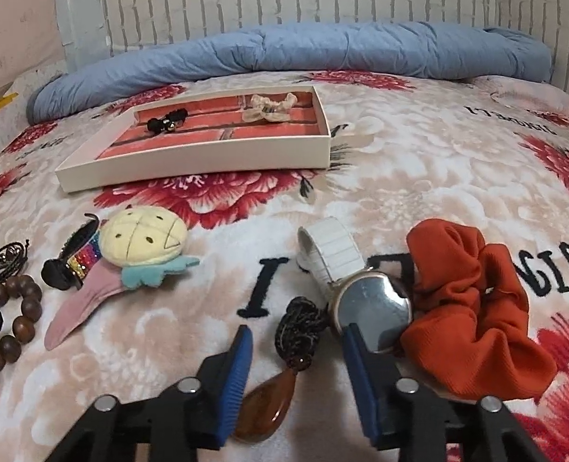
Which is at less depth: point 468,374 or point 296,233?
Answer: point 468,374
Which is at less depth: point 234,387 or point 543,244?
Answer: point 234,387
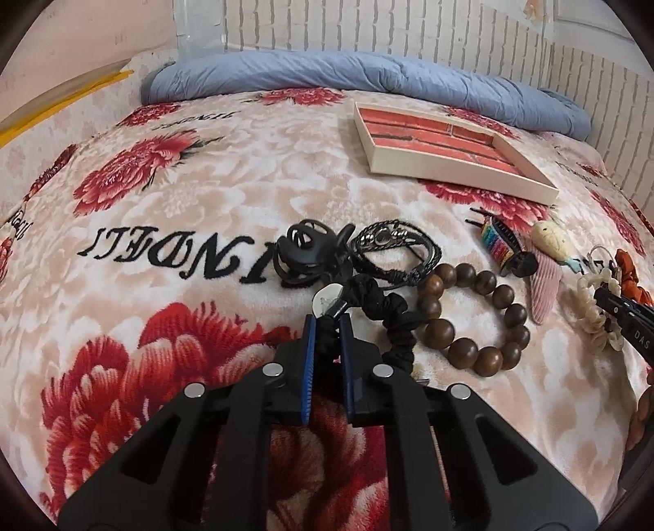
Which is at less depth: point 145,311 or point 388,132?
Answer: point 145,311
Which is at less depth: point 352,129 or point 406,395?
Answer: point 406,395
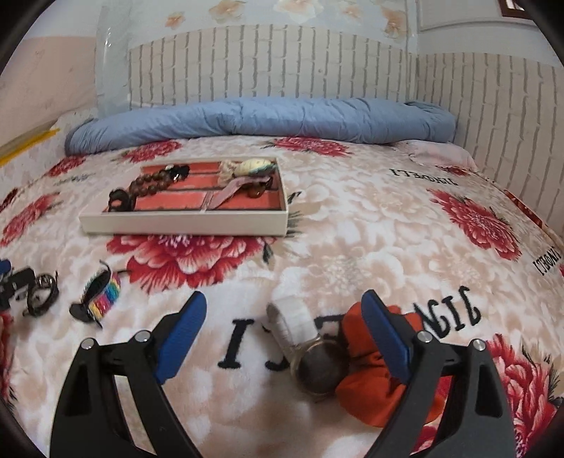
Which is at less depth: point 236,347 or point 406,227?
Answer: point 236,347
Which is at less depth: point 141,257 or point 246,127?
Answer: point 141,257
